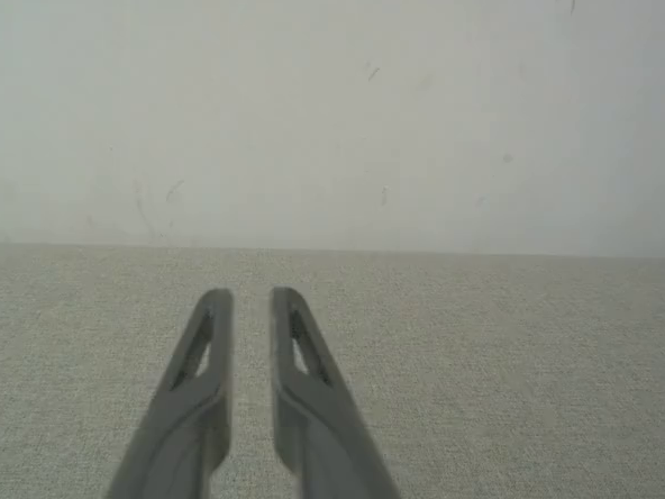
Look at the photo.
the spot at (534, 274) depth ... 43 centimeters
the spot at (130, 208) camera range ... 57 centimeters
the spot at (331, 178) camera distance ... 58 centimeters
the spot at (331, 178) ↔ the spot at (28, 444) distance ... 40 centimeters
the spot at (72, 282) depth from viewpoint ... 39 centimeters
viewer distance to the spot at (32, 71) ... 49 centimeters
distance camera to the spot at (28, 444) ... 25 centimeters
camera range to the spot at (344, 71) ... 53 centimeters
